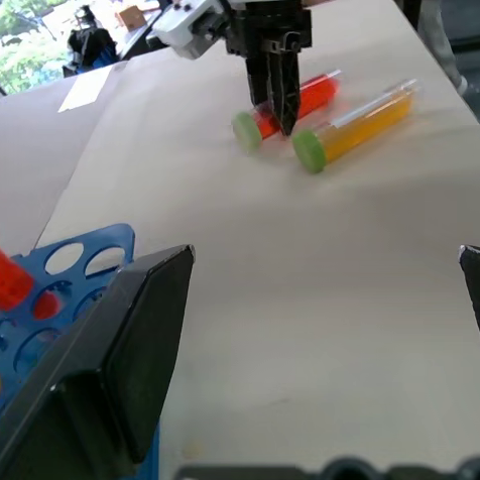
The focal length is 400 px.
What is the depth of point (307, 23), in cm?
29.6
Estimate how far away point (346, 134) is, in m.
0.320
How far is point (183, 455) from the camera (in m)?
0.210
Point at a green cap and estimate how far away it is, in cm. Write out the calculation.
Location: (310, 151)
Edge pixels: (300, 131), (320, 172)
Span in the image = sqrt((320 - 300)**2 + (172 - 131)**2) = 46 px
Physical span ~ 3.6 cm
Distance = focal length * physical span / span in the image = 400 * 3.6 / 46 = 31.3 cm
